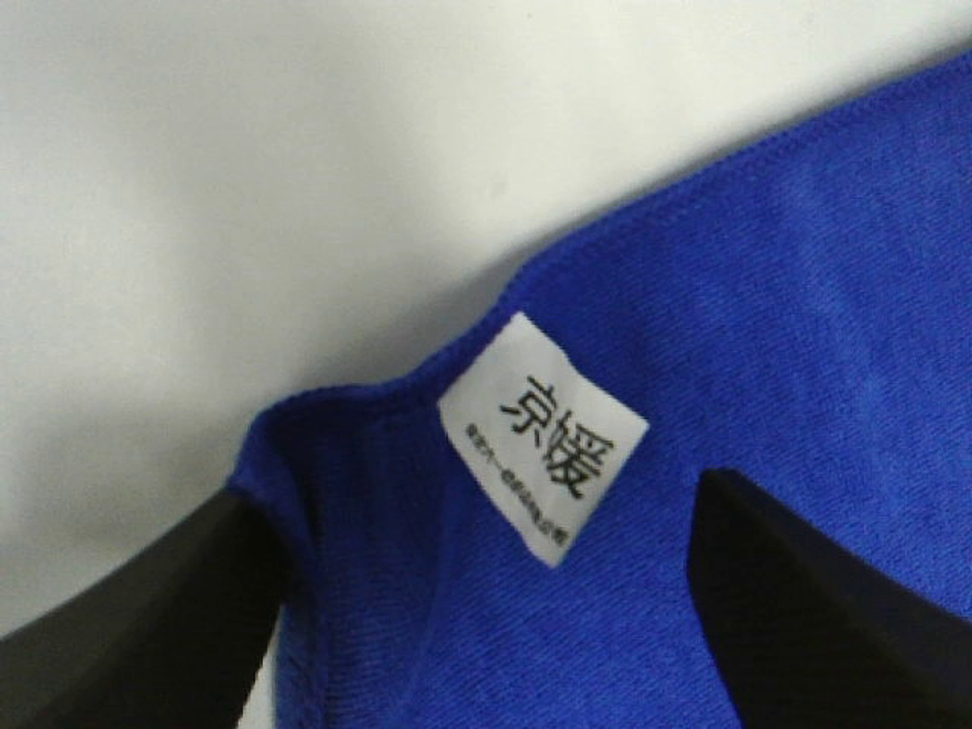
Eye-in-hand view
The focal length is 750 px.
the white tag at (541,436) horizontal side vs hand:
right
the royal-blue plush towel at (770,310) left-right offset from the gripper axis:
5.5cm right
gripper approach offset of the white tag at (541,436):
1.2cm
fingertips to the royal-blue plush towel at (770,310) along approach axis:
3.1cm
